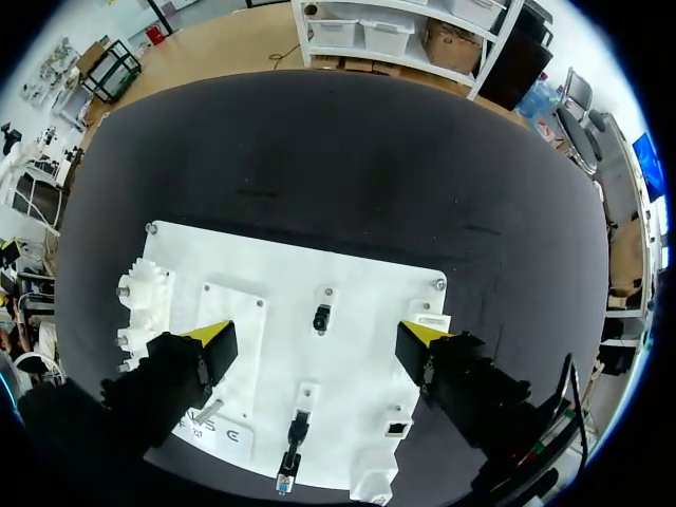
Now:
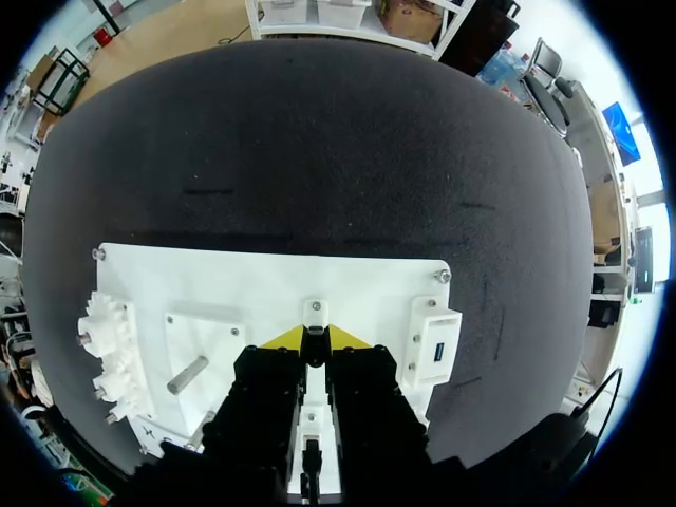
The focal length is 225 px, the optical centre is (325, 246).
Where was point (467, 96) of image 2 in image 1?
[486, 129]
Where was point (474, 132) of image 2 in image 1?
[488, 163]
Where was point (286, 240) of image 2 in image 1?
[313, 238]
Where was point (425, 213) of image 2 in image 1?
[431, 231]
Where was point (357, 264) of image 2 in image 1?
[367, 264]
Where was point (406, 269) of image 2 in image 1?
[407, 274]
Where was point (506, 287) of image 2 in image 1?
[505, 308]
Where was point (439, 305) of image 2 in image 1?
[433, 309]
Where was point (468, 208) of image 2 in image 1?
[473, 230]
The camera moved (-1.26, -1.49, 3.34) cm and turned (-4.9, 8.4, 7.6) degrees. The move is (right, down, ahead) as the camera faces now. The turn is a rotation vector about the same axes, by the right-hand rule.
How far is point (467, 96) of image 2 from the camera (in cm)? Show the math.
Match in image 1: (486, 129)
Lens distortion: too large to triangulate
Depth ≈ 16.5 cm
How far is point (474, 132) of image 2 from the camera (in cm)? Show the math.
Match in image 1: (488, 163)
Lens distortion: too large to triangulate
Depth ≈ 16.1 cm
